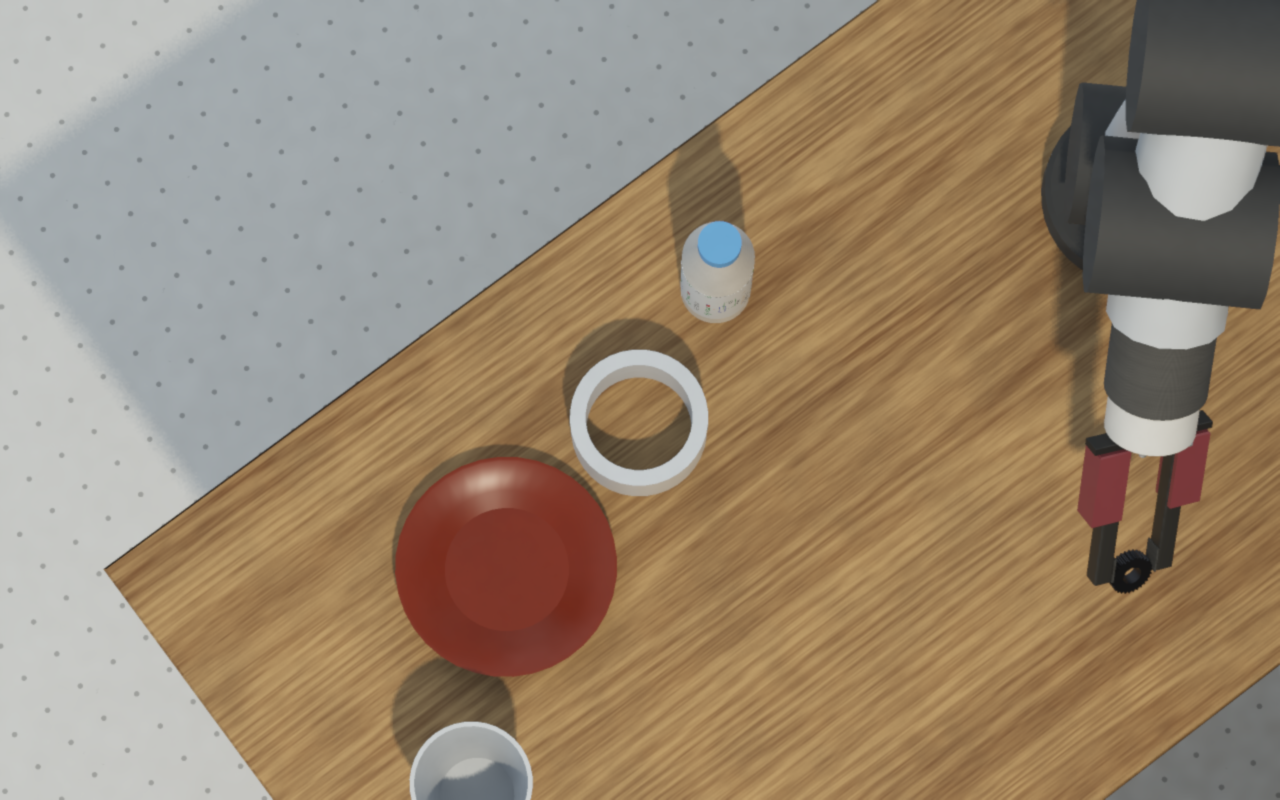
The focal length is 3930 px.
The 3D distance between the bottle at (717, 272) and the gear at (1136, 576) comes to 0.36 metres.
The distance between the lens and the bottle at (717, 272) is 2.72 metres.
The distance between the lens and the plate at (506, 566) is 2.81 metres.
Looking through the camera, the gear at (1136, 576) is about 2.63 metres away.
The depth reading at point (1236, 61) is 2.32 metres.
